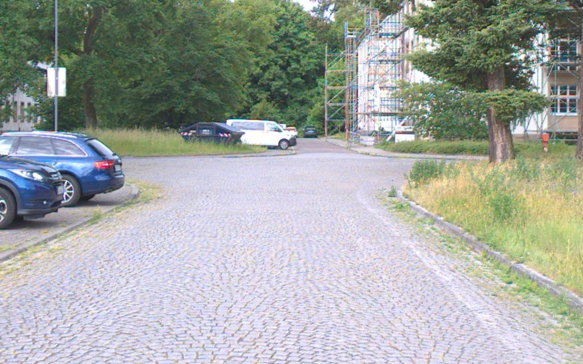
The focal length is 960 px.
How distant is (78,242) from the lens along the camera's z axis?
14070mm

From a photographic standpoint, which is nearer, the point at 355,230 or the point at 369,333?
the point at 369,333

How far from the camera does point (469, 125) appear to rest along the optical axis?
5526cm

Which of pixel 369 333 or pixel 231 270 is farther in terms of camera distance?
pixel 231 270

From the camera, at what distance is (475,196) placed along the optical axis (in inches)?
706

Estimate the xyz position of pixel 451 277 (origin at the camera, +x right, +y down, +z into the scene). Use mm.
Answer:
(1749, 996, 10596)

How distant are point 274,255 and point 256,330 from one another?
15.2ft

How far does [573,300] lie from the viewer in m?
8.88

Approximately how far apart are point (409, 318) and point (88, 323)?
2.64 m

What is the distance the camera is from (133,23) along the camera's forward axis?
223ft

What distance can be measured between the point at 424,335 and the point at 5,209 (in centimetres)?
935

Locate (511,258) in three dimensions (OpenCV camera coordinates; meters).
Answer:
(2.66, 0.88, 11.69)

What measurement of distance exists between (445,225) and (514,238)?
370 cm

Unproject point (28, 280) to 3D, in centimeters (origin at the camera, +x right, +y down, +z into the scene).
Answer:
(-276, 98, 1022)

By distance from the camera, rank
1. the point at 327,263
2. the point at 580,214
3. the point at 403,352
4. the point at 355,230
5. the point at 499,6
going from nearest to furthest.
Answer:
the point at 403,352 < the point at 327,263 < the point at 580,214 < the point at 355,230 < the point at 499,6

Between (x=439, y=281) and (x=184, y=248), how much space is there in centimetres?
355

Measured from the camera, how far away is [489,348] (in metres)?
7.23

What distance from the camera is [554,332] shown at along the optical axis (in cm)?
807

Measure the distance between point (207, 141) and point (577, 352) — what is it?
4837 centimetres

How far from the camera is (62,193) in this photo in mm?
15932

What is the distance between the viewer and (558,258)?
10720 millimetres

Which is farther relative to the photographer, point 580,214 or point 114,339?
point 580,214

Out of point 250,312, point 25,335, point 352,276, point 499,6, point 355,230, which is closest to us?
point 25,335
